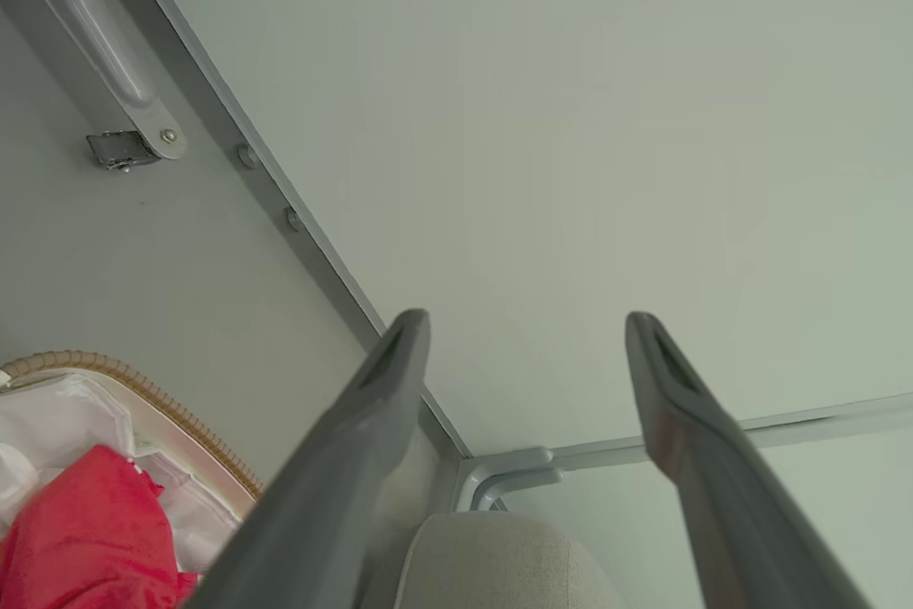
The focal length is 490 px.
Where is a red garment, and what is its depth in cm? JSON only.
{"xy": [87, 572], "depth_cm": 29.0}
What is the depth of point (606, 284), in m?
0.686
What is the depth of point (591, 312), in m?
0.718
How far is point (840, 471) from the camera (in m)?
0.867
